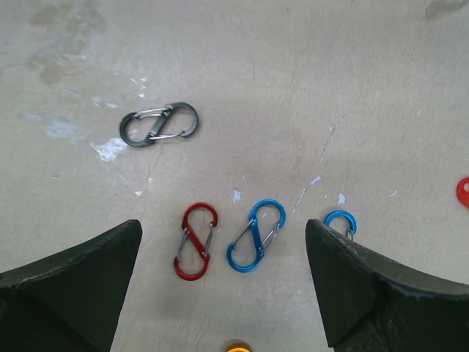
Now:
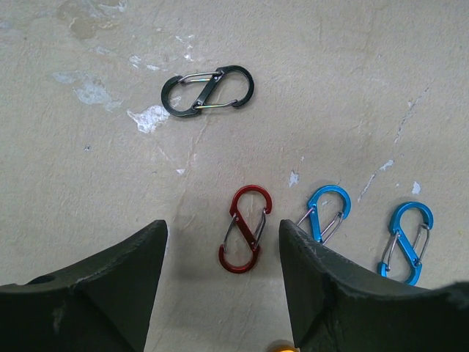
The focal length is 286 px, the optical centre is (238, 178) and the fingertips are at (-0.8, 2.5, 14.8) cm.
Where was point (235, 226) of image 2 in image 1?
[188, 238]
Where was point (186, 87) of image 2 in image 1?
[141, 121]
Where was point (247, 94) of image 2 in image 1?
[193, 126]
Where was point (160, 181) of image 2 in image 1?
[121, 202]
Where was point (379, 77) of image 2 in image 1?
[304, 107]
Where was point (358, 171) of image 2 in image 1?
[292, 186]
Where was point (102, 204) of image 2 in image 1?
[69, 225]
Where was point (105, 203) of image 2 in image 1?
[72, 225]
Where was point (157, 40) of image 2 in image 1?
[116, 83]
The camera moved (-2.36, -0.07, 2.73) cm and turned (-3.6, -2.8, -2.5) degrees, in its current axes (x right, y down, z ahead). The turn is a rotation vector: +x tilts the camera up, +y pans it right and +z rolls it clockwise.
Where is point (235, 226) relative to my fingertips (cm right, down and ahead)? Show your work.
Match in image 1: (188, 238)
Lens distortion: small
With the camera's turn undone = (188, 238) rotated by (3.6, 2.8, 2.5) degrees = (201, 217)
Shift in x = 201 - 235 = -34 px
Pixels from centre = 201 - 238 = -37 px
Depth = (focal length * move right - pixels from centre * move ahead) / shift = (286 * (-2.36) - (-37) * 2.73) / (-34) = (-674.96 - (-101.01)) / (-34) = -573.95 / (-34) = 16.9 cm
Right of the camera = (x - centre x) * depth / focal length = (235 - 238) * 16.9 / 286 = -0.2 cm
Down from the camera = (y - centre y) * depth / focal length = (226 - 178) * 16.9 / 286 = 2.8 cm
Offset = (right, down, depth) - fingertips = (-0.2, 2.8, 16.9) - (-0.8, 2.5, 14.8) = (0.6, 0.3, 2.1) cm
Between the fingers? maybe
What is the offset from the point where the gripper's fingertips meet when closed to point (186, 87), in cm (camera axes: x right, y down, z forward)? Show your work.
Match in image 1: (141, 121)
Lens distortion: small
With the camera's turn undone = (141, 121) rotated by (3.6, 2.8, 2.5) degrees = (158, 99)
Shift in x = 158 - 186 = -28 px
Pixels from centre = 158 - 238 = -80 px
Depth = (focal length * move right - pixels from centre * move ahead) / shift = (286 * (-2.36) - (-80) * 2.73) / (-28) = (-674.96 - (-218.4)) / (-28) = -456.56 / (-28) = 16.3 cm
Right of the camera = (x - centre x) * depth / focal length = (186 - 238) * 16.3 / 286 = -3.0 cm
Down from the camera = (y - centre y) * depth / focal length = (87 - 178) * 16.3 / 286 = -5.2 cm
Offset = (right, down, depth) - fingertips = (-3.0, -5.2, 16.3) - (-0.8, 2.5, 14.8) = (-2.2, -7.7, 1.5) cm
Between the fingers? no
